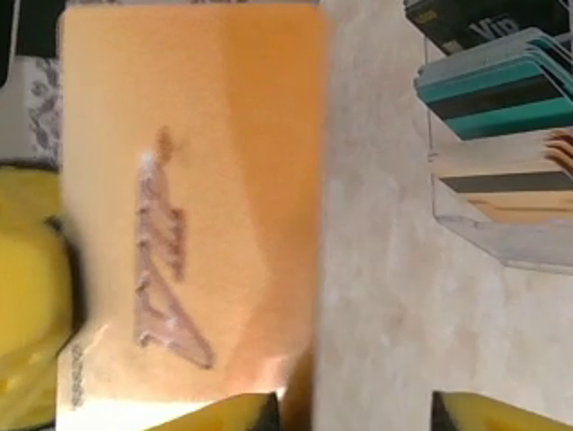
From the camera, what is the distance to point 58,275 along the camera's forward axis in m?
0.12

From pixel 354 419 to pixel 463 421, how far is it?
0.42 m

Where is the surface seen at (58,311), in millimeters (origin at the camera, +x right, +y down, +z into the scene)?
(-35, 15, 116)

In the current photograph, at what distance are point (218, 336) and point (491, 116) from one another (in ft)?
0.73

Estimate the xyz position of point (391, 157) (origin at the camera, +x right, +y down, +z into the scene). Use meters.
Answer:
(0.072, -0.040, 0.481)

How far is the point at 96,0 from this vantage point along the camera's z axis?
69.5cm

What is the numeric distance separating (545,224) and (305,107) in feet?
0.66

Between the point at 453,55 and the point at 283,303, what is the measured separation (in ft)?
0.73

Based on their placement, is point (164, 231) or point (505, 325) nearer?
point (164, 231)

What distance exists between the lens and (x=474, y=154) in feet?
0.94

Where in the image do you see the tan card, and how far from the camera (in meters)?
[200, 172], 0.100 meters

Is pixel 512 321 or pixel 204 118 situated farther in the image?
pixel 512 321

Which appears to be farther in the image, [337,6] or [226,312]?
[337,6]

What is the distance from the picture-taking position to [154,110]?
0.337 ft

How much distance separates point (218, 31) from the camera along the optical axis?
0.09 metres

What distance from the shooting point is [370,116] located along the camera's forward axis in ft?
1.71

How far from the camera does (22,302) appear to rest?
117 millimetres

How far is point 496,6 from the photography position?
0.27m
